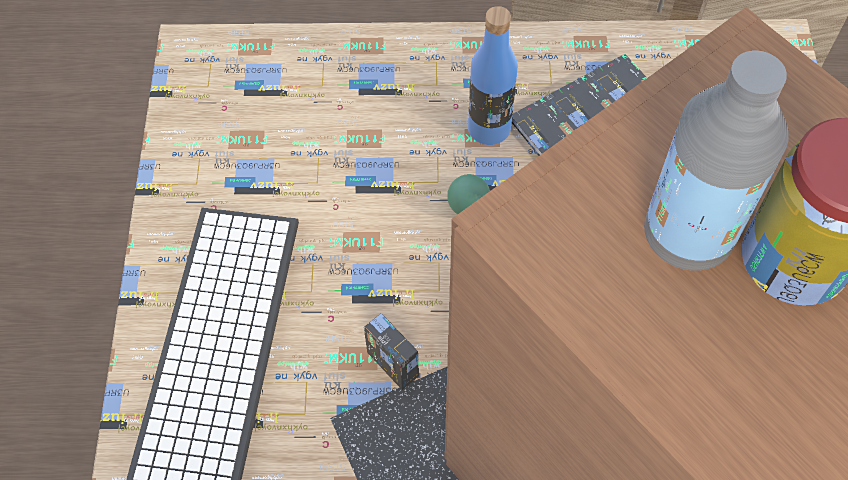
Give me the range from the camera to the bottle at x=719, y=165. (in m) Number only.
0.61

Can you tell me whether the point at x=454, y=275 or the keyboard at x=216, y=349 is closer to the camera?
point at x=454, y=275

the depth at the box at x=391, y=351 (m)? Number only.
1.21

